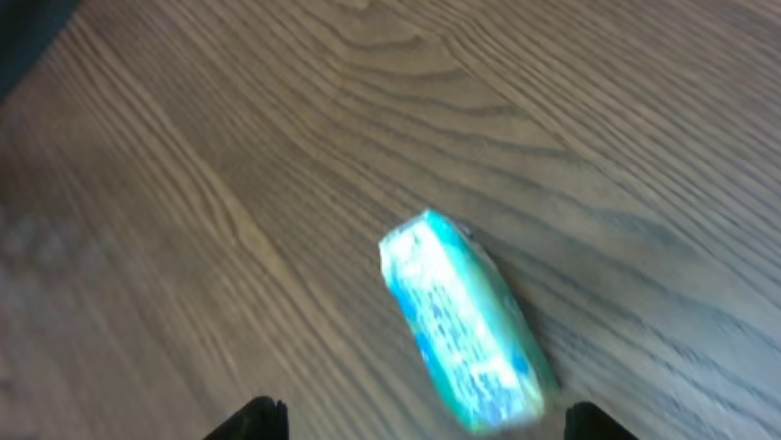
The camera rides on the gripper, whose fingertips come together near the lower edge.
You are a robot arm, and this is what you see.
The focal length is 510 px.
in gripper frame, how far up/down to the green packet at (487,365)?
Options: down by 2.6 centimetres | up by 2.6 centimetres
down by 2.6 centimetres
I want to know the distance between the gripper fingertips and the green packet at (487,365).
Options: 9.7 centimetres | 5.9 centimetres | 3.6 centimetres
5.9 centimetres
